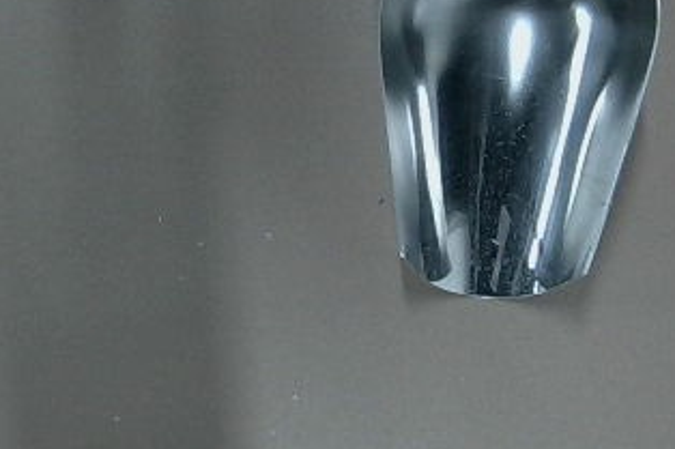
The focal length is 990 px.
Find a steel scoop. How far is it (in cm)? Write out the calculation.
Position in the image: (521, 91)
Opposite edges: (379, 21), (658, 21)
Size in pixels = 658 - 379 = 279 px
Real size ~ 9.5 cm
Distance from the camera = focal length * real size / size in pixels = 990 * 9.5 / 279 = 33.7 cm
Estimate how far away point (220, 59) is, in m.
0.387
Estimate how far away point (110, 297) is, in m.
0.388
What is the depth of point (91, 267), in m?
0.388
